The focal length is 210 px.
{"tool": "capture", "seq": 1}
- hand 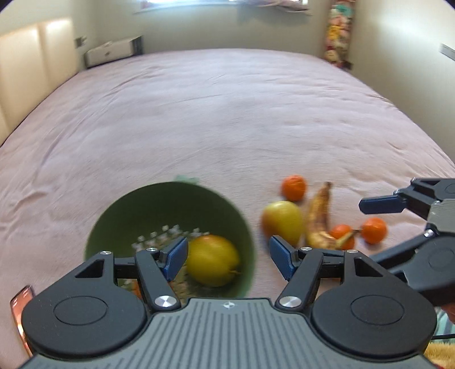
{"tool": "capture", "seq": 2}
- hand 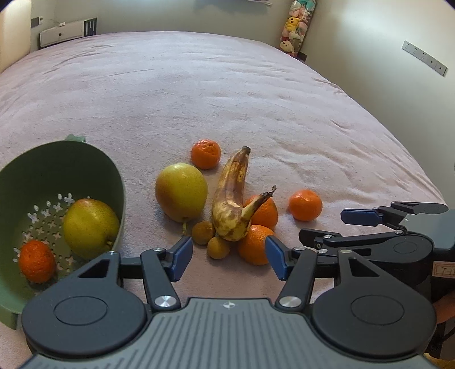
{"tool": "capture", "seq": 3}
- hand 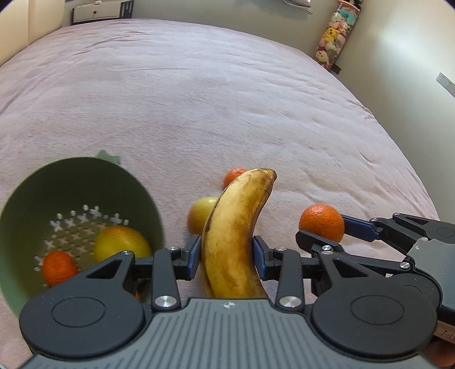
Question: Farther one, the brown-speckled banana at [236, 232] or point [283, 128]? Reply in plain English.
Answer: Point [283, 128], it's more distant.

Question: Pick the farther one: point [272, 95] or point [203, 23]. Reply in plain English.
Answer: Point [203, 23] is deeper.

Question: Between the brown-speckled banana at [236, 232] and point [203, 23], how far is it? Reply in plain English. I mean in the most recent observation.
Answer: Straight line: 228.7cm.

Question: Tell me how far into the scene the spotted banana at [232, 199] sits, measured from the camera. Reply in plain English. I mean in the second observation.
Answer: 25.0cm from the camera.

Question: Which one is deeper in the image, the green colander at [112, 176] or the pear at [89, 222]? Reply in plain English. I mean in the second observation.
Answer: The green colander, it's more distant.

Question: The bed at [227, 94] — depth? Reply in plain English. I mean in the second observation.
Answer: It's 51.1cm away.

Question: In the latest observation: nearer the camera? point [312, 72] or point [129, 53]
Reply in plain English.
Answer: Point [129, 53] is the nearer one.

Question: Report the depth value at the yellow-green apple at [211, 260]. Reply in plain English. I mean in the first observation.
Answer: It's about 23.3cm away.

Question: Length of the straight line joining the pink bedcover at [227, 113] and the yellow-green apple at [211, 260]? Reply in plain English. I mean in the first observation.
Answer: I get 45.4cm.

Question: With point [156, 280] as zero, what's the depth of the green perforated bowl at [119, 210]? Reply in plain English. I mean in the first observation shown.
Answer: I'd say 18.2cm.

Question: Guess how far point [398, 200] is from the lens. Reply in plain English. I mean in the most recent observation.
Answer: The depth is 46.0cm.

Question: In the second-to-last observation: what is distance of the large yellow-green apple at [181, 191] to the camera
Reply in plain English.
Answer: I'd estimate 22.7cm.

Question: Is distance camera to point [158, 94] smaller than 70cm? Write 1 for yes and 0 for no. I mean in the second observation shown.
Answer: 1

